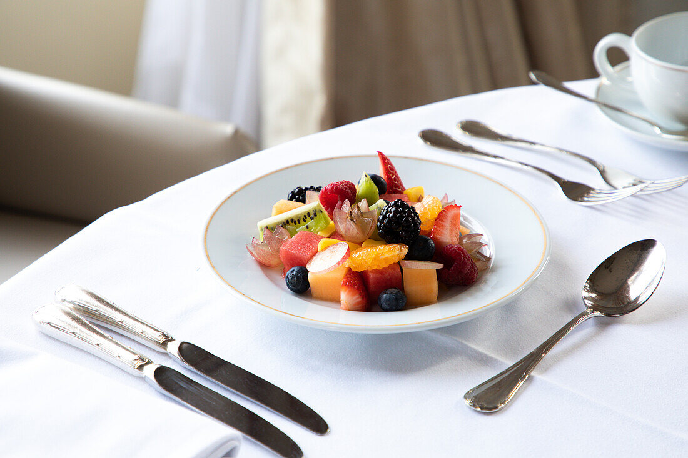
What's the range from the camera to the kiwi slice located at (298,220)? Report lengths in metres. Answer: I'd say 0.676 m.
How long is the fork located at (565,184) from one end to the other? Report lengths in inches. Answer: It comes to about 7.2 in.
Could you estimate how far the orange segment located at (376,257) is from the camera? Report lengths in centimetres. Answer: Around 61.1 cm.
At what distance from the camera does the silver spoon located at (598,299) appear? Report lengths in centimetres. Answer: About 63.7 cm.
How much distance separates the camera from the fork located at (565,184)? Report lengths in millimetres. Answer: Its depth is about 774 mm.
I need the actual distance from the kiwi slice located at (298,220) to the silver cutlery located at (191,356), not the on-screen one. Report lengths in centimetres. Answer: I get 14.1 cm.
